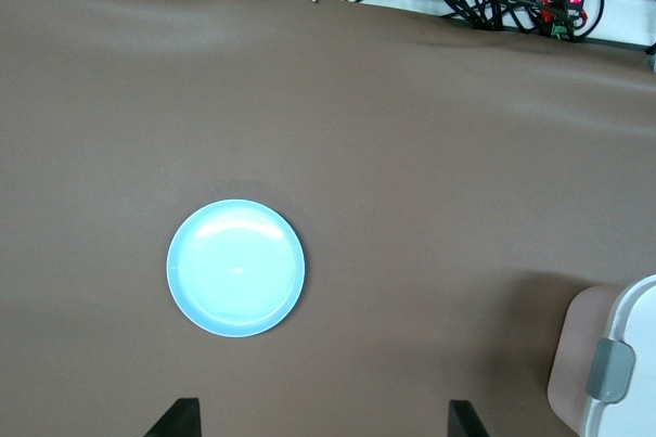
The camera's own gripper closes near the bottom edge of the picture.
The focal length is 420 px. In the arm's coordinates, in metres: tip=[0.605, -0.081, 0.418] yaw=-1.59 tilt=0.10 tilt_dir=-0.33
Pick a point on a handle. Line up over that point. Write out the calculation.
Handle: at (612, 371)
Spot straight below the gripper: (334, 312)
Offset right in the picture ≈ 0.290 m
Offset up in the picture ≈ -0.052 m
Picture right, in the arm's axes = (cos(yaw), sin(yaw)) = (cos(-1.59), sin(-1.59)) = (-0.019, -1.000)
Picture up, in the arm's axes = (-sin(yaw), cos(yaw)) = (1.000, -0.019)
Move = offset right × picture right + offset up × picture up = 0.290 × (-0.019, -1.000) + (-0.052) × (1.000, -0.019) = (-0.058, -0.289) m
Target = tip + move = (0.605, -0.081) + (-0.058, -0.289) = (0.547, -0.370) m
Distance to move = √((-0.058)² + (-0.289)²) = 0.295 m
Lined up before moving (within 0.02 m)? 0.295 ≥ 0.02, so no
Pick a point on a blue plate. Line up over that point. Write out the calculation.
Blue plate: at (235, 268)
Spot straight below the gripper: (334, 312)
Offset right in the picture ≈ -0.133 m
Offset up in the picture ≈ 0.063 m
Picture right, in the arm's axes = (cos(yaw), sin(yaw)) = (cos(-1.59), sin(-1.59)) = (-0.019, -1.000)
Picture up, in the arm's axes = (-sin(yaw), cos(yaw)) = (1.000, -0.019)
Move = offset right × picture right + offset up × picture up = -0.133 × (-0.019, -1.000) + 0.063 × (1.000, -0.019) = (0.066, 0.132) m
Target = tip + move = (0.605, -0.081) + (0.066, 0.132) = (0.671, 0.051) m
Distance to move = √(0.066² + 0.132²) = 0.148 m
Lined up before moving (within 0.02 m)? 0.148 ≥ 0.02, so no
